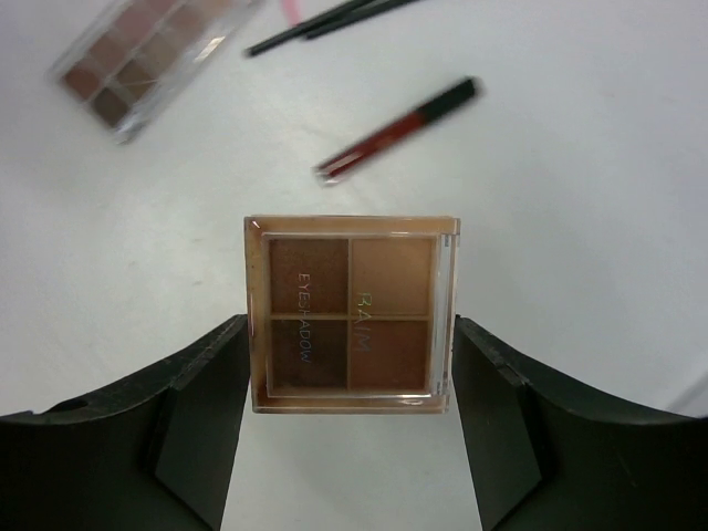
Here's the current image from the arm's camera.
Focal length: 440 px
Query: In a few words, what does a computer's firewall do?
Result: Filters network traffic
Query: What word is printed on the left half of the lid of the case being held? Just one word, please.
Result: Eyeshadow
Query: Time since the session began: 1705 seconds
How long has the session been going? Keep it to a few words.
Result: 1705 seconds
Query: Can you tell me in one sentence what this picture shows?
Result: A black gripper holds a clear square case of four brown shades above a white surface with other cosmetics lying on it.
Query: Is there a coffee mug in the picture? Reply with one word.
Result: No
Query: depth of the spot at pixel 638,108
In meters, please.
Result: Roughly 0.258 m.
